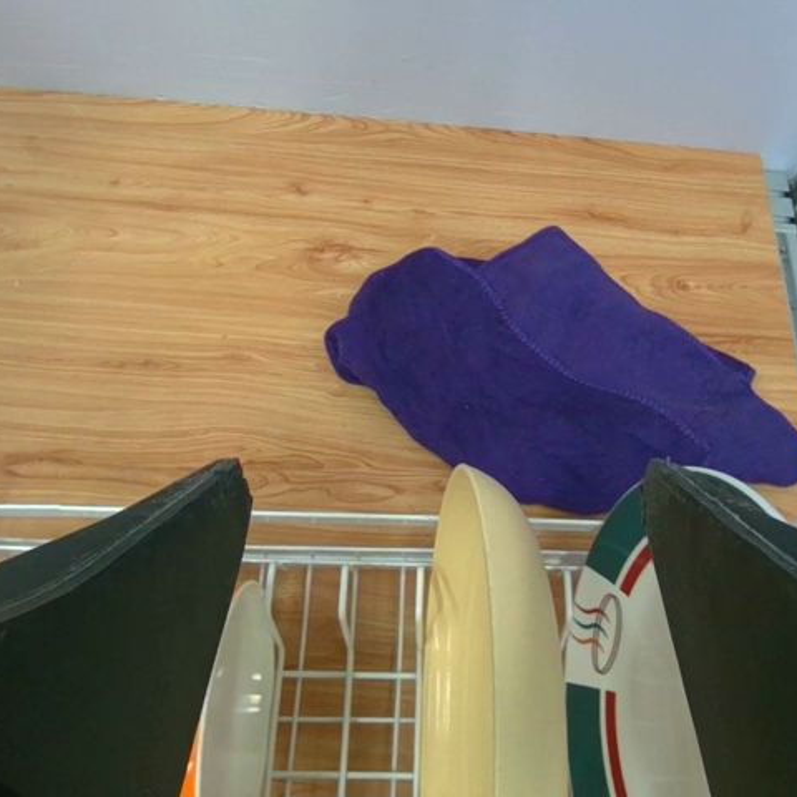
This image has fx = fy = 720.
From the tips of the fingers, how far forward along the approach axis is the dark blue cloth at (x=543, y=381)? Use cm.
The dark blue cloth at (x=543, y=381) is 24.7 cm ahead.
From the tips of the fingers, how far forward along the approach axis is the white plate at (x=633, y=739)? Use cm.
The white plate at (x=633, y=739) is 0.7 cm ahead.
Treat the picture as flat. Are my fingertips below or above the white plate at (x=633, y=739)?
In the picture, the fingertips are above the white plate at (x=633, y=739).
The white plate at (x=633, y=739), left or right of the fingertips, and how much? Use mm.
Estimate: 87 mm right.
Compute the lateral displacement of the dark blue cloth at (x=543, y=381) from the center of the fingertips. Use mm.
It comes to 66 mm right.
